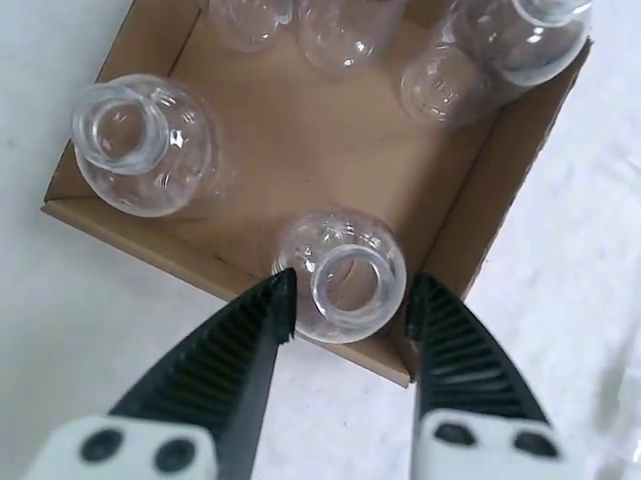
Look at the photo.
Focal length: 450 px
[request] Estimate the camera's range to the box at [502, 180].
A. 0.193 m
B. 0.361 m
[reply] A
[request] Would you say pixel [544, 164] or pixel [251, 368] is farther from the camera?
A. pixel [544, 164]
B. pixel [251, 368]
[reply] A
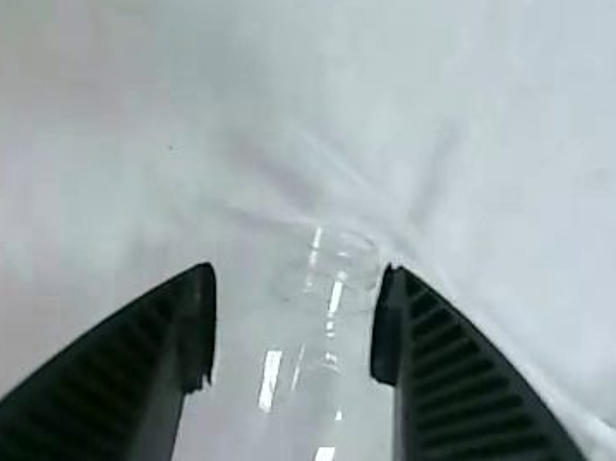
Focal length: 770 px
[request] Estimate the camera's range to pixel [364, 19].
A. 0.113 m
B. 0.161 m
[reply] B
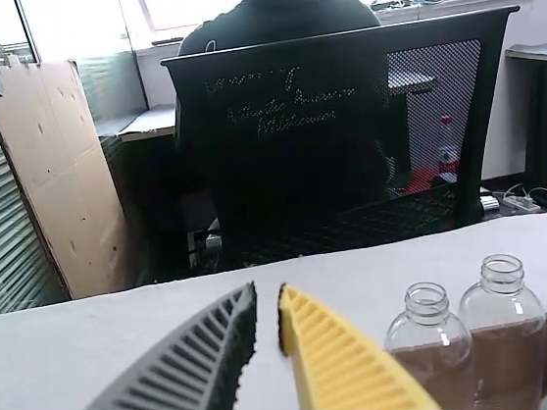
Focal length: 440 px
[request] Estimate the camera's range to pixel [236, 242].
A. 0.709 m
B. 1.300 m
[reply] A
